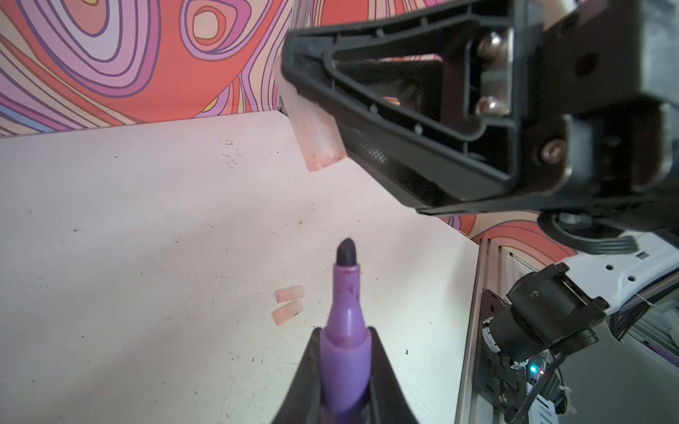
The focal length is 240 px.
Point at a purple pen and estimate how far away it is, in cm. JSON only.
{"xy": [345, 334], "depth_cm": 6.3}
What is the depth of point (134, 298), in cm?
25.8
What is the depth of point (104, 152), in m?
0.40
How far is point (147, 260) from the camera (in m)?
0.29
